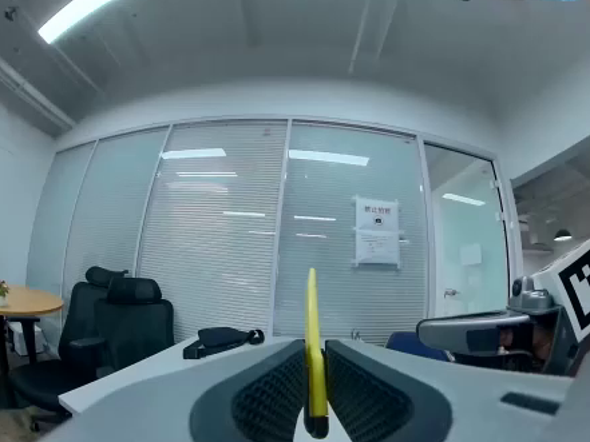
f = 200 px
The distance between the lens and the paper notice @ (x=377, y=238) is 1.309 m.
